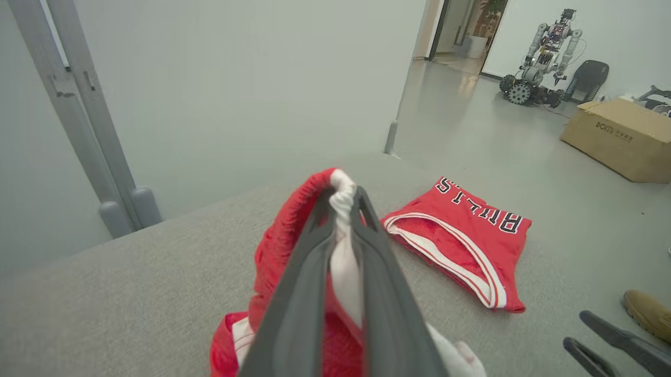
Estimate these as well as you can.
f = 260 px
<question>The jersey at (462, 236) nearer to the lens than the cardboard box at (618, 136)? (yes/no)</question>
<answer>Yes</answer>
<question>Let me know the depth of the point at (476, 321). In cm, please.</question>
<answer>27.9 cm</answer>
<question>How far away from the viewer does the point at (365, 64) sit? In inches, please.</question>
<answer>33.8 in</answer>
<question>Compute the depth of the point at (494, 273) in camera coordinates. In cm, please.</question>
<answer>31.0 cm</answer>
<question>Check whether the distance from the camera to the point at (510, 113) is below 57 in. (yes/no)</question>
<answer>No</answer>
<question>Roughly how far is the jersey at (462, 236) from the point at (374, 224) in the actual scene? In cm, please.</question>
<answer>31.6 cm</answer>
